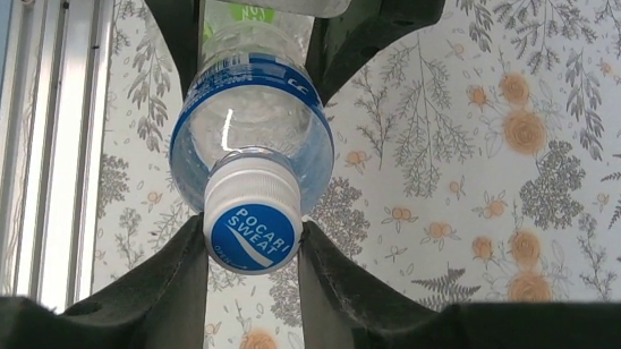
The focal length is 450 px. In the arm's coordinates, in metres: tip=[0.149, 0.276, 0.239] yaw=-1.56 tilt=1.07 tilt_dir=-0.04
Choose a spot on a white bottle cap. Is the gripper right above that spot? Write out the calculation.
White bottle cap: at (252, 222)
Spot straight below the gripper: (255, 230)
Gap right in the image ~ -0.003 m
Gap up in the image ~ 0.000 m
Image right, in the arm's axes = (cos(yaw), sin(yaw)) = (cos(-1.56), sin(-1.56)) = (0.011, -1.000)
Image up, in the arm's axes = (-sin(yaw), cos(yaw)) = (1.000, 0.011)
Move = gap right * image right + gap up * image up = -0.003 * (0.011, -1.000) + 0.000 * (1.000, 0.011) = (0.000, 0.003) m
Goal = tip + move = (0.149, 0.276) + (0.000, 0.003) = (0.149, 0.279) m
Distance to move = sqrt(0.000**2 + 0.003**2) = 0.003 m
Lined up (within 0.02 m)? 0.003 < 0.02, so yes
